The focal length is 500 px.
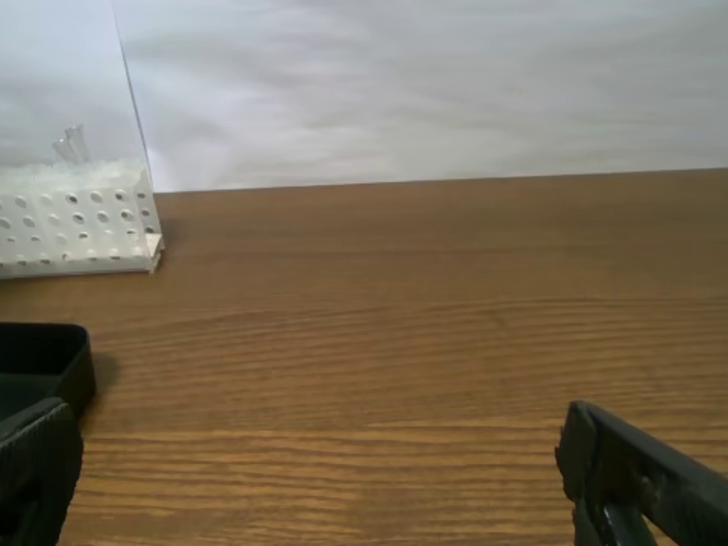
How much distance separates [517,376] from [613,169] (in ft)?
1.360

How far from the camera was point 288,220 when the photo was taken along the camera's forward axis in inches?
21.35

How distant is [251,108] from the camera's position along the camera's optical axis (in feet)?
1.868

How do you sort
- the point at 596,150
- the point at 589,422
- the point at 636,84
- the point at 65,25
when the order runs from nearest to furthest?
the point at 589,422 < the point at 65,25 < the point at 636,84 < the point at 596,150

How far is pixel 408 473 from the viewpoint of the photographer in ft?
0.921

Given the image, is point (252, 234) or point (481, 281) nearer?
point (481, 281)

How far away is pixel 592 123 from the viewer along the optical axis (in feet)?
2.011

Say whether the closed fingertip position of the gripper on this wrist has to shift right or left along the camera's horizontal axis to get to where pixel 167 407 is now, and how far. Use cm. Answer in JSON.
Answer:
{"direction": "left", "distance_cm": 12.1}

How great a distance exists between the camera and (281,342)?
0.374m

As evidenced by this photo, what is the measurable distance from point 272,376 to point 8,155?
0.486m

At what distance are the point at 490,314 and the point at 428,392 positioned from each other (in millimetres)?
102

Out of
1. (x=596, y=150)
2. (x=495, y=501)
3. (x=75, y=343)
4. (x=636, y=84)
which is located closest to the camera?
(x=495, y=501)

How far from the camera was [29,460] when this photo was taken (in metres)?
0.078

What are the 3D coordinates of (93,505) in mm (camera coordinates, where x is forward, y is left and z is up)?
(256, 148, -127)

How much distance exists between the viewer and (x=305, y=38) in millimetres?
534

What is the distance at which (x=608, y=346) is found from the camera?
37.5 cm

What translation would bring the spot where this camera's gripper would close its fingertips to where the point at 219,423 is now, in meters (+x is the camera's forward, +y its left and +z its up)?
(0.208, 0.083, -0.064)

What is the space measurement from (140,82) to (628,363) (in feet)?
1.802

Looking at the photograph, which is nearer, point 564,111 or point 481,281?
point 481,281

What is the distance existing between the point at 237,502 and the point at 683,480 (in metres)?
0.240

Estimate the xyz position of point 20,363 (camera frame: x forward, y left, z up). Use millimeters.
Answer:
(329, 244, -64)

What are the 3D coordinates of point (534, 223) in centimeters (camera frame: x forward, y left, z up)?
(53.4, -17.5, 5.1)

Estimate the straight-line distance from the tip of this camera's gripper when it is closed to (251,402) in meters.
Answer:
0.239

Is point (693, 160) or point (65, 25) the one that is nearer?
point (65, 25)

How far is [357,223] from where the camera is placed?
1.755 feet

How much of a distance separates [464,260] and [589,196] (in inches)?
8.33

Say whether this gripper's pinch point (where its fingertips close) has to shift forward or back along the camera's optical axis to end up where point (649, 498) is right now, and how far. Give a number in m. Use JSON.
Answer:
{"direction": "back", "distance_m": 0.024}
